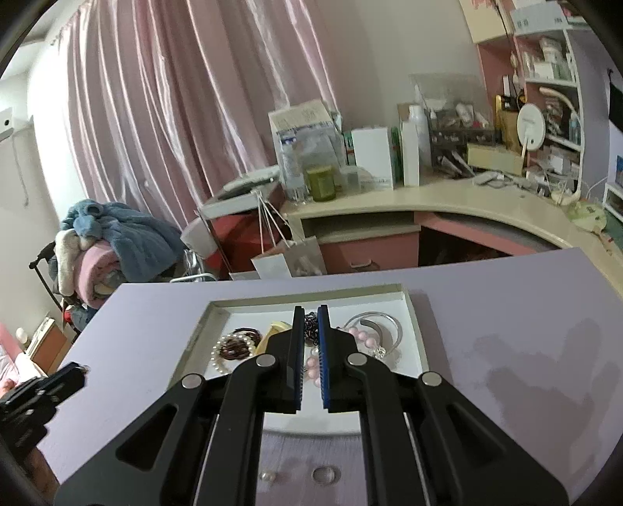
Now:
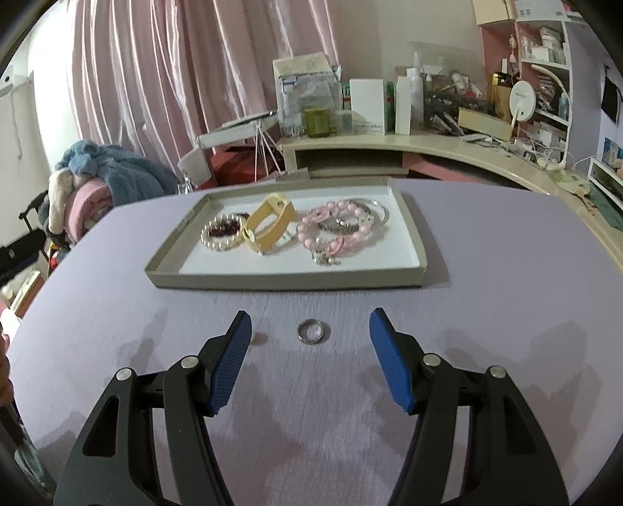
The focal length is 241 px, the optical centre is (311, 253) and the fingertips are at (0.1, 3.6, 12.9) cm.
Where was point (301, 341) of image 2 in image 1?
[315, 482]
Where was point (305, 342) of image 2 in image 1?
[318, 483]
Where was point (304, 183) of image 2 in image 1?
[313, 292]
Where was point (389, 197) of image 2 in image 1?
[402, 305]
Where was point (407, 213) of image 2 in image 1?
[420, 336]
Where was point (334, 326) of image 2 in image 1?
[345, 469]
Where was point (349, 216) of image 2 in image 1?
[360, 341]
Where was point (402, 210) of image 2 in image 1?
[415, 328]
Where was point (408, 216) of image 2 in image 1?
[420, 340]
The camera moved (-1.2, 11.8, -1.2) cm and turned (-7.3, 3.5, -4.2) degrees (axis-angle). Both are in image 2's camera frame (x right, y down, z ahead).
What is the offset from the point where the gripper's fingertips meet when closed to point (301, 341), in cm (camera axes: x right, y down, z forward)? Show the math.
Same point in image 1: (315, 482)
Lens distortion: too large to triangulate
Depth by eye ~ 18.1 cm
Right of the camera ~ -0.7 cm
Down from the camera ~ 7.0 cm
Offset = (right, down, depth) - fingertips = (-0.7, 7.0, 18.1) - (0.1, 3.6, 12.9) = (-0.8, 3.4, 5.2) cm
Would closing now pinch that exact spot? no
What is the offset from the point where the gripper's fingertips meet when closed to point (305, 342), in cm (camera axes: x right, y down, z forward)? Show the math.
Same point in image 1: (318, 483)
Lens distortion: too large to triangulate
Depth by eye ~ 17.9 cm
Right of the camera ~ -0.4 cm
Down from the camera ~ 7.0 cm
Offset = (right, down, depth) - fingertips = (-0.4, 7.0, 17.9) - (0.1, 3.6, 12.9) = (-0.5, 3.4, 5.0) cm
Would closing now pinch that exact spot? no
